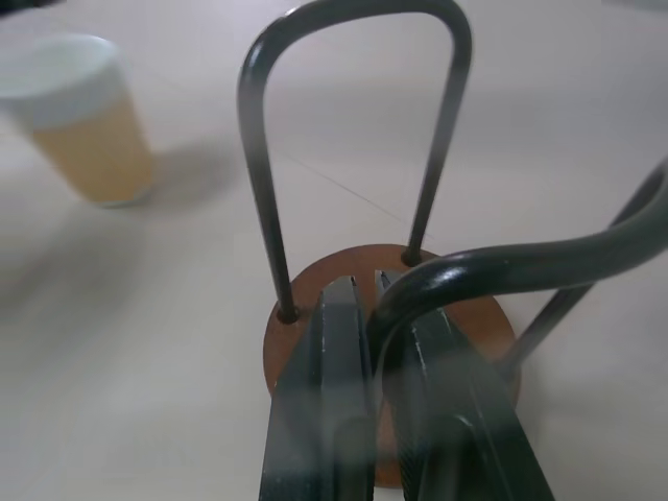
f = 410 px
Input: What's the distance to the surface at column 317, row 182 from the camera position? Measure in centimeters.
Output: The surface at column 317, row 182 sits about 28.6cm away.
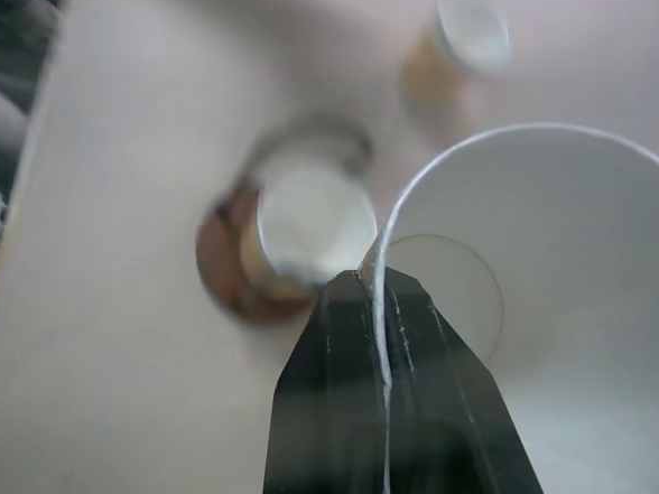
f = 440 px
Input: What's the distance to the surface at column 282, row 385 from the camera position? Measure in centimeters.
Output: The surface at column 282, row 385 sits about 6.4cm away.
